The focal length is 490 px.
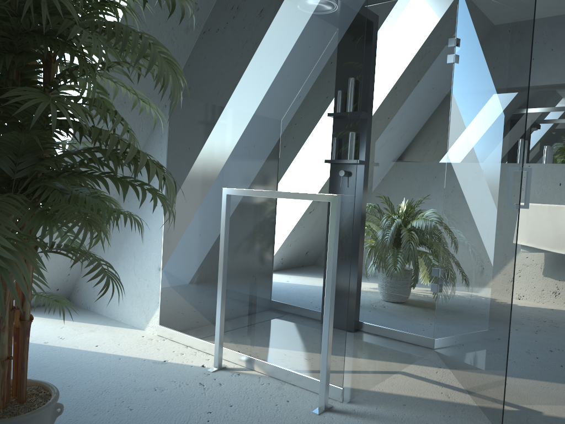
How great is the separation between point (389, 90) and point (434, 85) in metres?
0.28

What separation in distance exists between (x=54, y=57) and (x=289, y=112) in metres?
1.11

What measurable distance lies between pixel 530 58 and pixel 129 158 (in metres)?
1.46

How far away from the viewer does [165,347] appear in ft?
8.51

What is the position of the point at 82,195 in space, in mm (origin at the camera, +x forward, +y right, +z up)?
(1255, -513, 43)

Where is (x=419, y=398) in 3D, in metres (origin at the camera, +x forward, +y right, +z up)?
(2.12, 0.59, -0.81)

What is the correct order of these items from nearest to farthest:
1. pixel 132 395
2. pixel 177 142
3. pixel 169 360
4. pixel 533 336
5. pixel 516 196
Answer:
pixel 516 196 → pixel 132 395 → pixel 169 360 → pixel 177 142 → pixel 533 336

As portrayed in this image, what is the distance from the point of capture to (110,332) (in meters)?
2.79

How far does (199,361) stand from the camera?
2.41 metres

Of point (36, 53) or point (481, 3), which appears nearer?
point (36, 53)

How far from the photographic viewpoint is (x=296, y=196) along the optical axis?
6.64 ft

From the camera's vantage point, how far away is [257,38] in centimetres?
233

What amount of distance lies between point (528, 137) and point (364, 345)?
282 cm

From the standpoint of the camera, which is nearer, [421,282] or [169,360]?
[169,360]

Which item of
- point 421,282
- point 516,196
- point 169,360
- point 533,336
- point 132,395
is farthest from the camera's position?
point 533,336

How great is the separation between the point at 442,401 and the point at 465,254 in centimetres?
68

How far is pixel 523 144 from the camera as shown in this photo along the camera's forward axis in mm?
1774

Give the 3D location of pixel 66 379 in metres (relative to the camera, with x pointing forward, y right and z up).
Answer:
(2.12, -0.93, -0.72)

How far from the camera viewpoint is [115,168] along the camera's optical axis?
117 centimetres

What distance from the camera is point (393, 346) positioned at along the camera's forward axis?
2841mm

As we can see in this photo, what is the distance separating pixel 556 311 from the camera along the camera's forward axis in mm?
4028

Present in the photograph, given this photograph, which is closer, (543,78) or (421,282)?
(421,282)

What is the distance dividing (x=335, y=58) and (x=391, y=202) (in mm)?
1187
